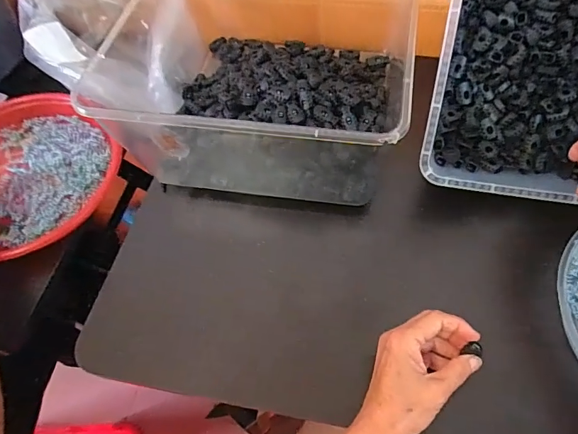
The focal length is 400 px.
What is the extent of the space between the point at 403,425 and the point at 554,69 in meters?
0.368

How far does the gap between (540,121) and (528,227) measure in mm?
127

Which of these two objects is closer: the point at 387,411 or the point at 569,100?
the point at 387,411

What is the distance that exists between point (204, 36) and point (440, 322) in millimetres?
527

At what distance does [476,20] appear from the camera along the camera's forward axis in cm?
40.3

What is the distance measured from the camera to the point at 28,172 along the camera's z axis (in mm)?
539

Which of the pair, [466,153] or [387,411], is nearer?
[387,411]

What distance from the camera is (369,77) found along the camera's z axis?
0.527 m

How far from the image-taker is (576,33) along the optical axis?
39.2 centimetres

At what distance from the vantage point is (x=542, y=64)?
397mm

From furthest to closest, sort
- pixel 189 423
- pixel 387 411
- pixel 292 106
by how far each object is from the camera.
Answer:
pixel 189 423, pixel 292 106, pixel 387 411

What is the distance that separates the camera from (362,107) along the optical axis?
0.465m

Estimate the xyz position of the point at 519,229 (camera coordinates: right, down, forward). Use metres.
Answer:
(0.280, 0.015, 0.469)

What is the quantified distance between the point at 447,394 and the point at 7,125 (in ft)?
2.120

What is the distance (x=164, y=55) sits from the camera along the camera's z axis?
1.703ft

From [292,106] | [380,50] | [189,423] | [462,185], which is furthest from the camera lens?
[189,423]

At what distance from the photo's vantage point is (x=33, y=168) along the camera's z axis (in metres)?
0.543

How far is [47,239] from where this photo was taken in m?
0.477

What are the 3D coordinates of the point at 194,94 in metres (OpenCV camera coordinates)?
(-0.120, -0.158, 0.550)

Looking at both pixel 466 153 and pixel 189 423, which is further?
pixel 189 423

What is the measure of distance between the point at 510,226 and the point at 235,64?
0.417m

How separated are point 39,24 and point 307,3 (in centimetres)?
35.7

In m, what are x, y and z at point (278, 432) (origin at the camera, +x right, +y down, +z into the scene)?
(-0.018, 0.442, 0.811)
